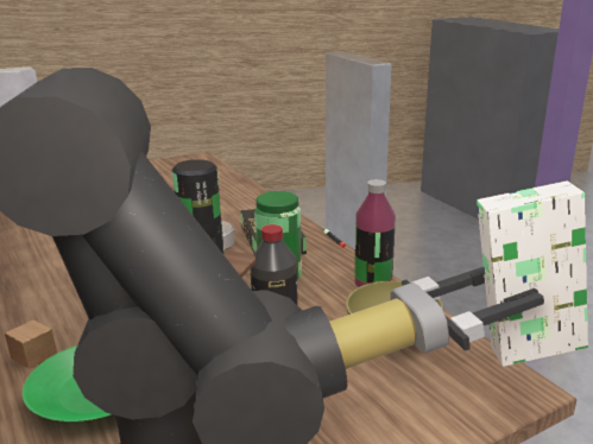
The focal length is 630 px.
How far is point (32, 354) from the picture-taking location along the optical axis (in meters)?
0.885

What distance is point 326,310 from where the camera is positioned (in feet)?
3.291

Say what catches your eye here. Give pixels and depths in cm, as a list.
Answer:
- bottle (374, 236): 101.6 cm
- block (31, 343): 88.0 cm
- box (540, 260): 58.6 cm

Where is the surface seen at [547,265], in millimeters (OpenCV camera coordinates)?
(242, 42, 588)

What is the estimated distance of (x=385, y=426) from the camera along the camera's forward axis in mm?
749

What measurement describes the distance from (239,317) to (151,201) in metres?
0.116

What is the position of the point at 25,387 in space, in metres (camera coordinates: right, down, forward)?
(-0.334, 0.207, 0.811)

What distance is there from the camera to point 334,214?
2.403m

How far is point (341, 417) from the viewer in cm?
76.8

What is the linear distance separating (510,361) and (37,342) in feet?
2.056

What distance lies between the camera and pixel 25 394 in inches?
31.41

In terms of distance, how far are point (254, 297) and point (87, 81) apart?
219 mm

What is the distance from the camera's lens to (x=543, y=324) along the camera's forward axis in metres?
0.611

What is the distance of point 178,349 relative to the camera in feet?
1.751
